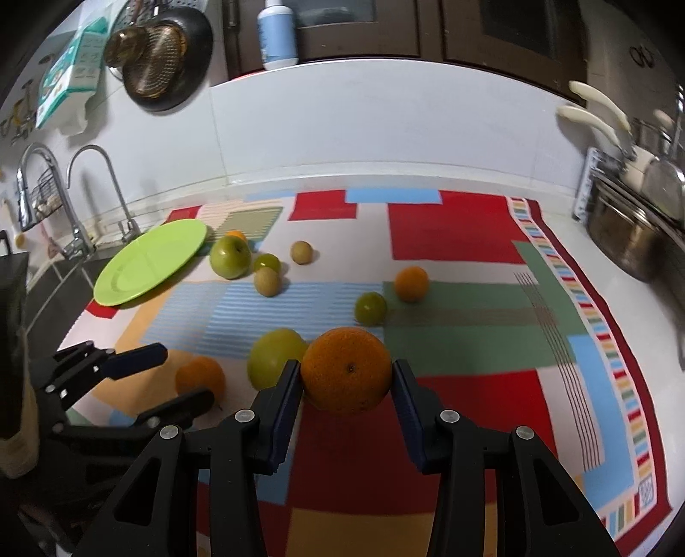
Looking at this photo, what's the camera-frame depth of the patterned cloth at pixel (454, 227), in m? 0.341 m from the camera.
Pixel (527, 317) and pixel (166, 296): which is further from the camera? It's pixel (166, 296).
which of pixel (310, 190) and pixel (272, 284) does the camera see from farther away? Probably pixel (310, 190).
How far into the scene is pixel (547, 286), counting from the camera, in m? About 0.246 m from the camera.
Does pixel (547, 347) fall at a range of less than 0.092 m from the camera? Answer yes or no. No
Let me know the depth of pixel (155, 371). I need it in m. Pixel (155, 371) sits about 0.194 m away.
